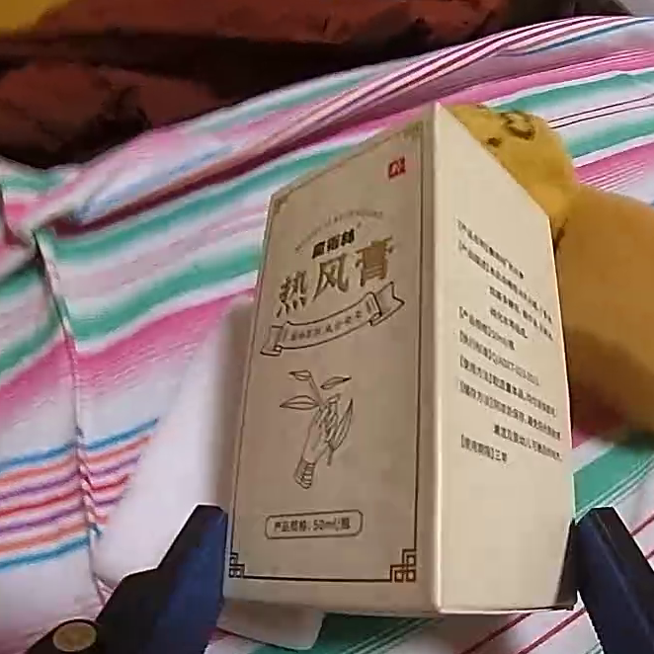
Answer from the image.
Ignoring the half of the frame that the part of the dark red garment at (184, 39) is in, which half remains to look at, left or right?
Answer:
right
If the wrist turned the camera away from the dark red garment at (184, 39), would it be turning left or right?
Answer:
right
